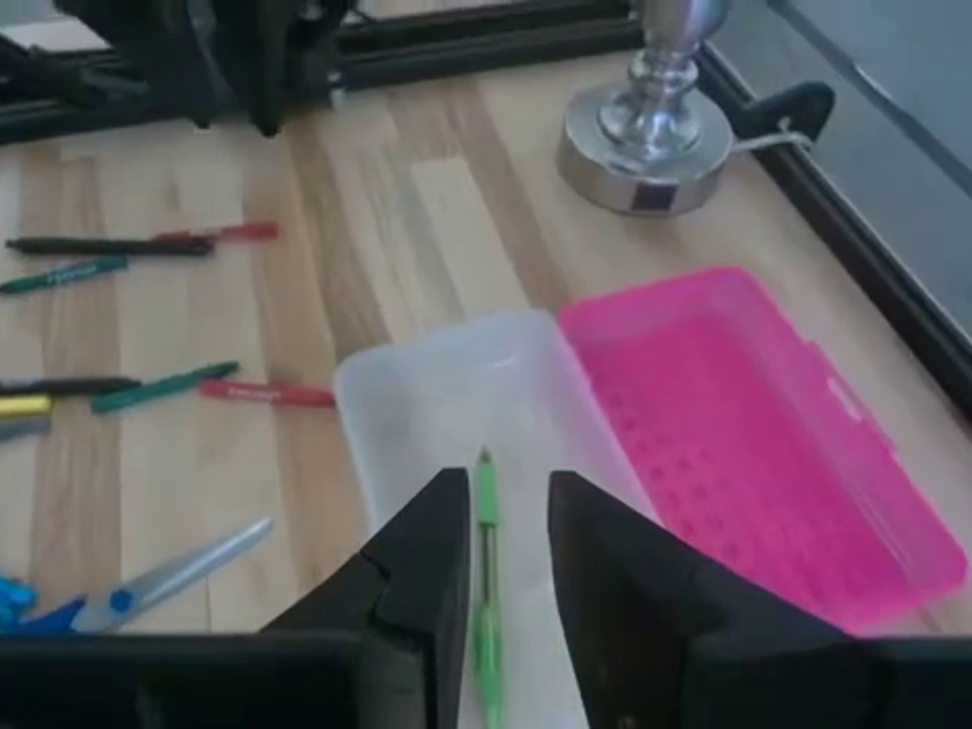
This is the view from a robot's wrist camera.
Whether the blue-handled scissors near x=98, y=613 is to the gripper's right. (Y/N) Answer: N.
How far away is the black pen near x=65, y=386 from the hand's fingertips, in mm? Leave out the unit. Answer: 376
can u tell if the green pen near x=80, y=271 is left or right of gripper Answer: left
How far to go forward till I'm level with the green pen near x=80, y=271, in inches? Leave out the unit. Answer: 14.1
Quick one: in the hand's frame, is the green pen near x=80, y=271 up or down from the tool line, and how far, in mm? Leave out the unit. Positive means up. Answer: -35
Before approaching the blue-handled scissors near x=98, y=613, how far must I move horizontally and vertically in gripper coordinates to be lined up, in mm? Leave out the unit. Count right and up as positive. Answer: [-181, -166]
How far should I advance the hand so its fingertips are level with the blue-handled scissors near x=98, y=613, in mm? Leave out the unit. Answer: 172
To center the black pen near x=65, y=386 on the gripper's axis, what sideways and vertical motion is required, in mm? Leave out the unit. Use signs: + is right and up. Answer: [-238, -88]
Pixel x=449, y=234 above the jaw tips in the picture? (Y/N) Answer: Y.
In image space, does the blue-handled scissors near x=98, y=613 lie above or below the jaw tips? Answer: Below.
